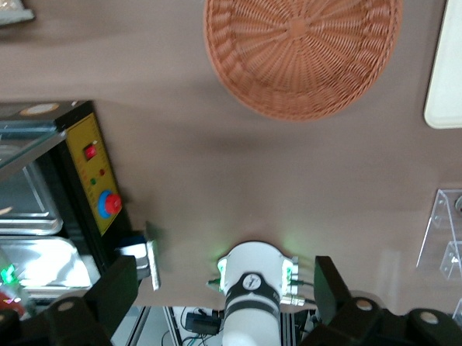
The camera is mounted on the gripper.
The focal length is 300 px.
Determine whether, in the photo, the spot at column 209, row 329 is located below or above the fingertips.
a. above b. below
b.

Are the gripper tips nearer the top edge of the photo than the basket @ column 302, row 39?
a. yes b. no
b.

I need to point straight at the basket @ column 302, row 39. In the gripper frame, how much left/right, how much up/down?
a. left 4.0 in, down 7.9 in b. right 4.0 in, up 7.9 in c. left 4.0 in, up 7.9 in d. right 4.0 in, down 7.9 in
b.

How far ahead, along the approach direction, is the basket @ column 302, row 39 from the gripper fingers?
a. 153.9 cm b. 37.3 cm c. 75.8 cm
b.

